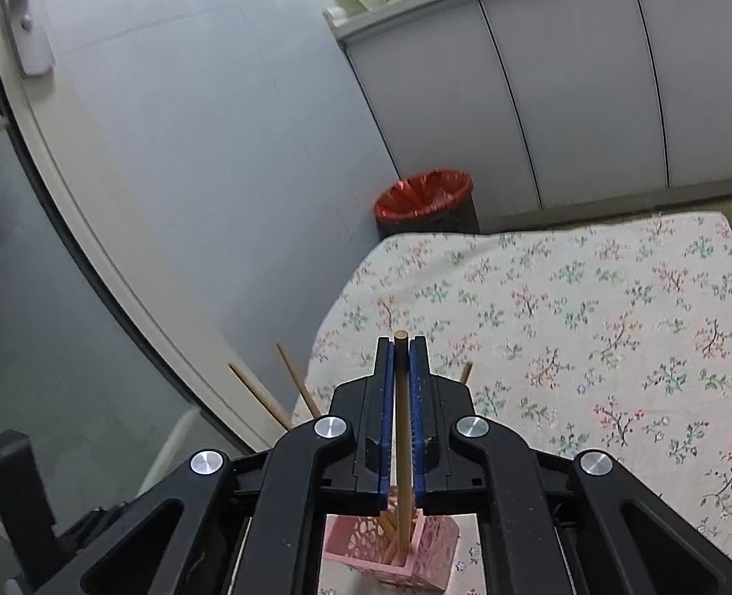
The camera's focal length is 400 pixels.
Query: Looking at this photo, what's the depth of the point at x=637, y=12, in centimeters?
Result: 58 centimeters.
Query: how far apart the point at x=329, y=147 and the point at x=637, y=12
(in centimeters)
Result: 84 centimeters.
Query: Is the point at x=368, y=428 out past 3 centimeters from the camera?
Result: Yes.
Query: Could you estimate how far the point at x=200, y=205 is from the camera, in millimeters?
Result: 568 millimeters.
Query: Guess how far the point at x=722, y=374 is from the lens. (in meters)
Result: 0.27 meters.
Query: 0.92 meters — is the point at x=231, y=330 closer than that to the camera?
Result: Yes.
